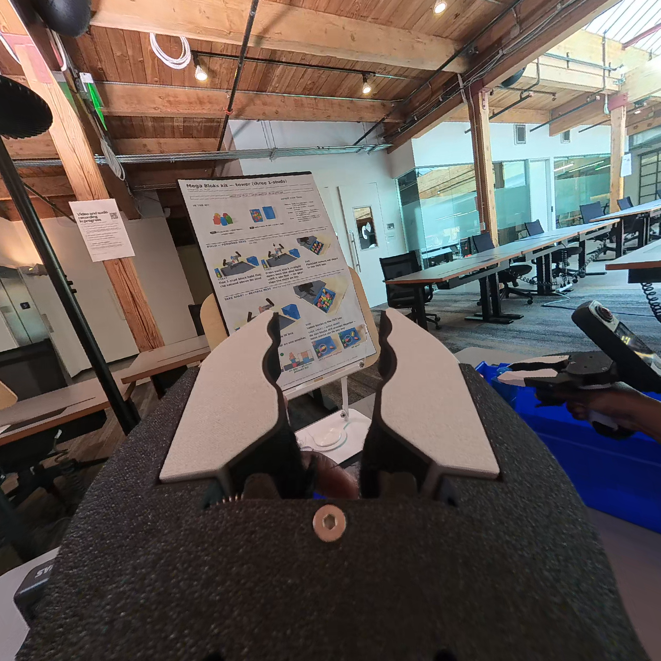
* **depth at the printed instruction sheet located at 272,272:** 548 millimeters
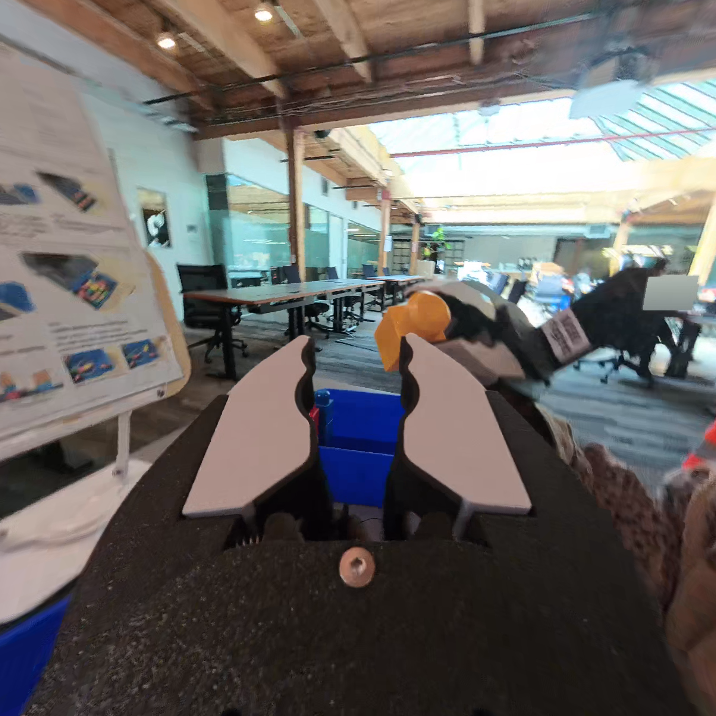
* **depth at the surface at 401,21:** 3092 millimeters
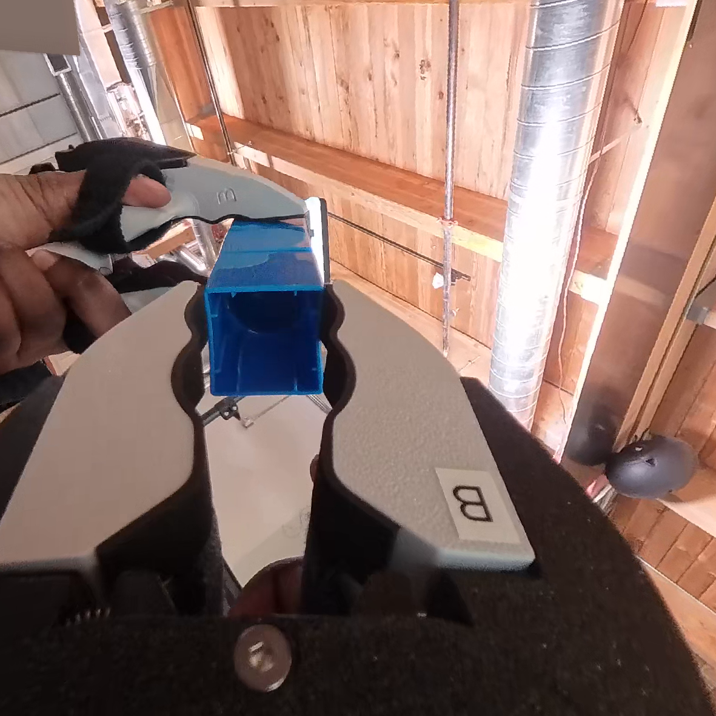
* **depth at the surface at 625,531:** 4096 millimeters
